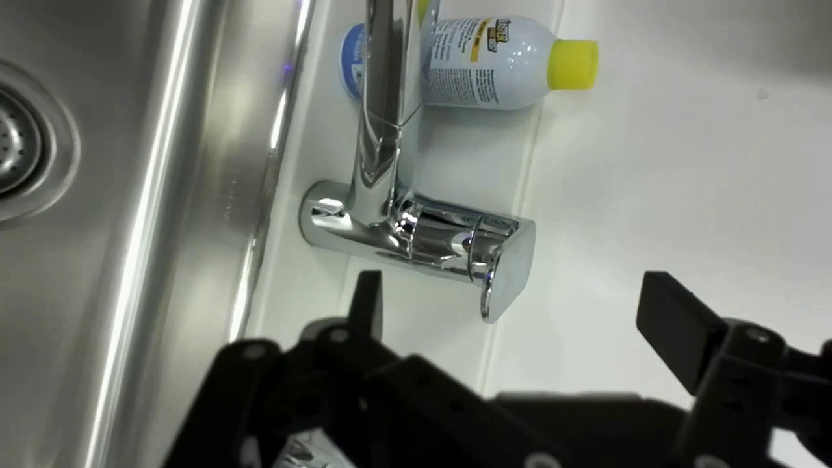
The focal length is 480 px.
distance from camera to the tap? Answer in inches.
13.8
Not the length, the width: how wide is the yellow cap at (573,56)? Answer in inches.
1.3
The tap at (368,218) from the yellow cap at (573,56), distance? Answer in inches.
7.2
